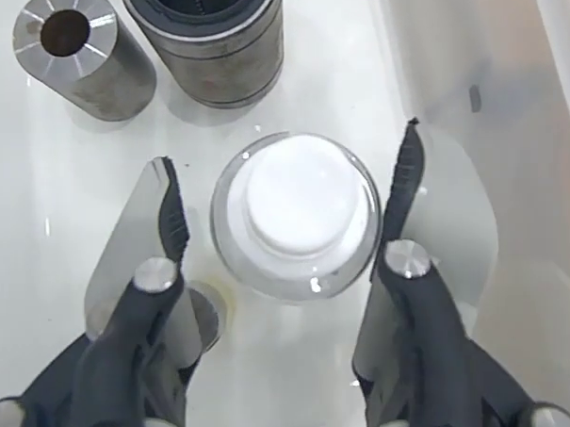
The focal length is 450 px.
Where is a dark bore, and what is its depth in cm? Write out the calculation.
Pixel: (67, 31)
Edges: (46, 51), (82, 15)
Size in the image = √((82 - 46)² + (51 - 15)²) = 51 px
True size ≈ 1.8 cm
Distance = focal length · true size / size in the image = 450 · 1.8 / 51 = 15.9 cm
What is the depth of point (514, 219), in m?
0.135
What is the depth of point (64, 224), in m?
0.197
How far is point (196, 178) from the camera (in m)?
0.200
